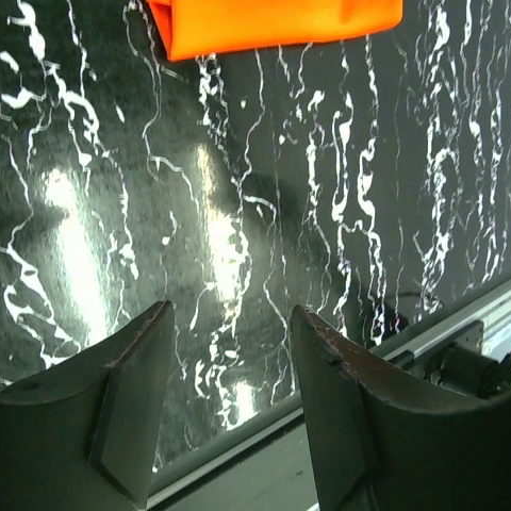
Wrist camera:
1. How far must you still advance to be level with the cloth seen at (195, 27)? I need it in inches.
Close to 8.4 inches.
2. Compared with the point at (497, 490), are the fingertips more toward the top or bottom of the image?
The fingertips are closer to the top edge than the point at (497, 490).
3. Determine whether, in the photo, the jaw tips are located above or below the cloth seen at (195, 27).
The jaw tips appear below the cloth seen at (195, 27) in the photo.
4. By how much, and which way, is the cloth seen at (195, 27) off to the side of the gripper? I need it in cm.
About 2.8 centimeters left.
